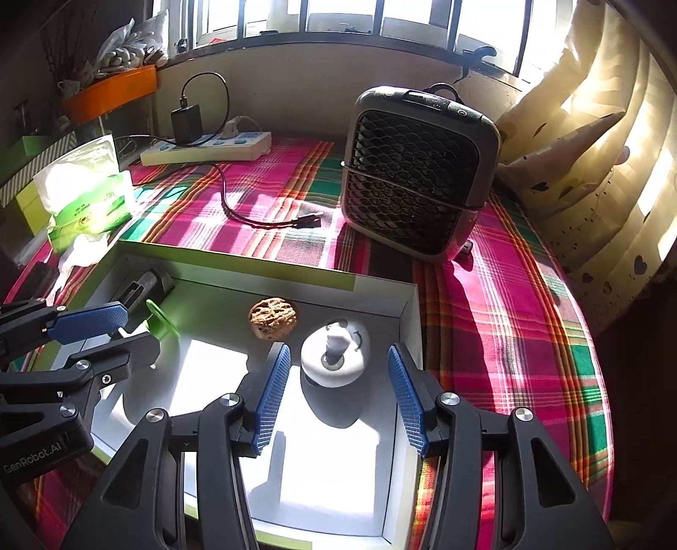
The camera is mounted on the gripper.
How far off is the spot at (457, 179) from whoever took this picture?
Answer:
15.1 cm.
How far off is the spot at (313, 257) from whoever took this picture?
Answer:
21.0 cm.
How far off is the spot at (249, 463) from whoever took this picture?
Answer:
10.7 cm.
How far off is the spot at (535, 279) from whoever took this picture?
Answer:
22.3 cm.
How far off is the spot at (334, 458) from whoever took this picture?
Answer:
11.4 cm.
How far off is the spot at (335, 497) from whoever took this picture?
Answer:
9.9 cm.
